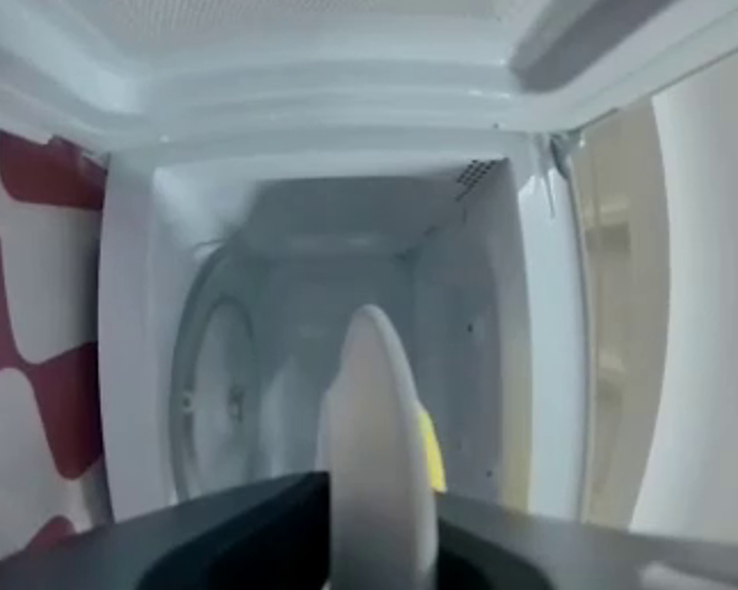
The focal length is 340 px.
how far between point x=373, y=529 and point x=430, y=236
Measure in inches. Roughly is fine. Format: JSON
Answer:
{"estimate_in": 10}
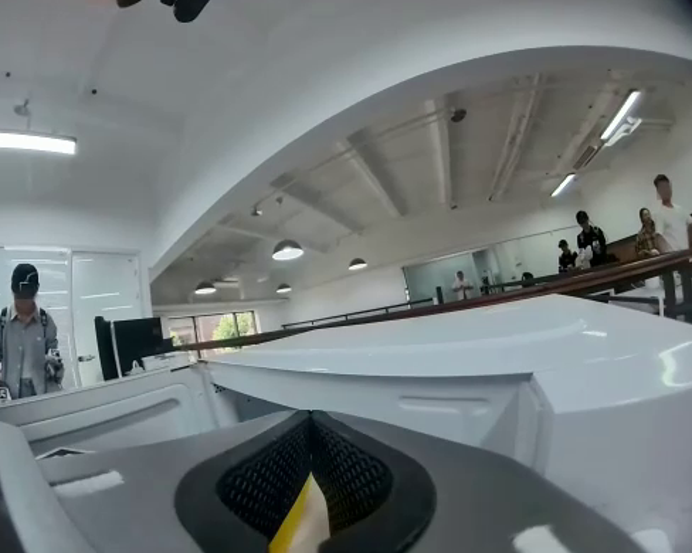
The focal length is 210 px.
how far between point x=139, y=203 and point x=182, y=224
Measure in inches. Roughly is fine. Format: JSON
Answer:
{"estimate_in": 50}
